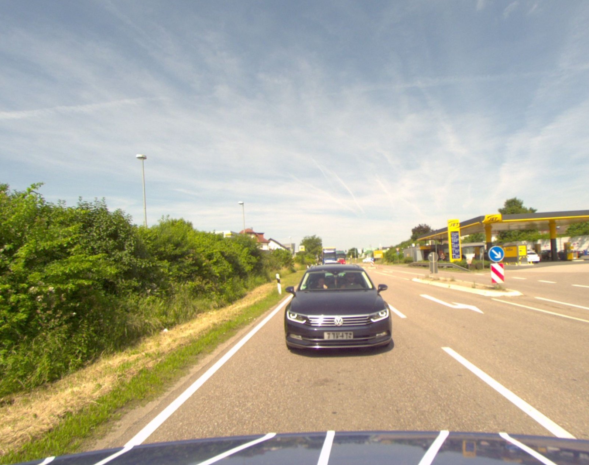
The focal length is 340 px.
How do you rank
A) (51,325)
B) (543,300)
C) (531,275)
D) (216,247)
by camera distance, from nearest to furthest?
(51,325) < (543,300) < (216,247) < (531,275)

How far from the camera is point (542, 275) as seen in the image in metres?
21.6

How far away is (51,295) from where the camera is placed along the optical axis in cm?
710

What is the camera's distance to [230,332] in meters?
7.88

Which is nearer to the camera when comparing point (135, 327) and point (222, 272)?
point (135, 327)

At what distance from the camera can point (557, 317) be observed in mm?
7673

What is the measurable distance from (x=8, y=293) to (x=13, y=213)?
8.68 ft

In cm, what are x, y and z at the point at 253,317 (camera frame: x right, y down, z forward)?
(-116, 258, 1005)

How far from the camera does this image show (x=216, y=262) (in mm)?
15648

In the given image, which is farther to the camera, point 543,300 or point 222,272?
point 222,272

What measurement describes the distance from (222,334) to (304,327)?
3131mm

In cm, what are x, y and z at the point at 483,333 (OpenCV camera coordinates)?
(410, 218, 669)

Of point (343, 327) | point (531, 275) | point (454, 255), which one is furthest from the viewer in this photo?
point (454, 255)

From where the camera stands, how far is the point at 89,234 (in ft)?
35.2

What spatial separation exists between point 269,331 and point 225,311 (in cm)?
670

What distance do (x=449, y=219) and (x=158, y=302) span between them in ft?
123

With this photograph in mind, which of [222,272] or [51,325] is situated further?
[222,272]

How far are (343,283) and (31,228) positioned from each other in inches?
286

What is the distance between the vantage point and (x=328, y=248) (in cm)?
6352

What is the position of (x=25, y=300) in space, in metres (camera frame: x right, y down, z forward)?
(-5.08, 1.35, 6.97)

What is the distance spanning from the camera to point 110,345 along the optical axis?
789cm

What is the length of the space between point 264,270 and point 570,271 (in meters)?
24.8

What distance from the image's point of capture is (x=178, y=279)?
14.8 meters
